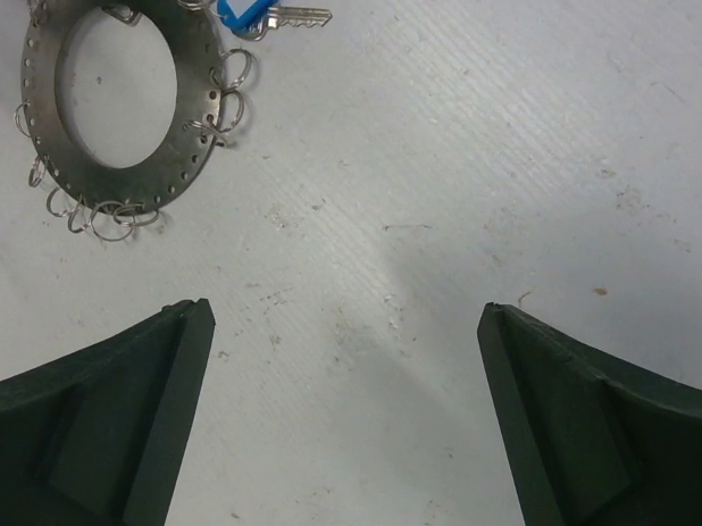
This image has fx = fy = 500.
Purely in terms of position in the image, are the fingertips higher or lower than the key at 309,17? Lower.
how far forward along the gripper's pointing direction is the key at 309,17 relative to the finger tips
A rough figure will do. 15 cm.
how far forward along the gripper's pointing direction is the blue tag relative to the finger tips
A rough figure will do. 17 cm.
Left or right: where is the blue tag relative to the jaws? Left.
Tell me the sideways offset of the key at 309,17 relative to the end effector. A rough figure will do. 2 cm left.
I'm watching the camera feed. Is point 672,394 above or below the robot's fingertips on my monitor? Below.
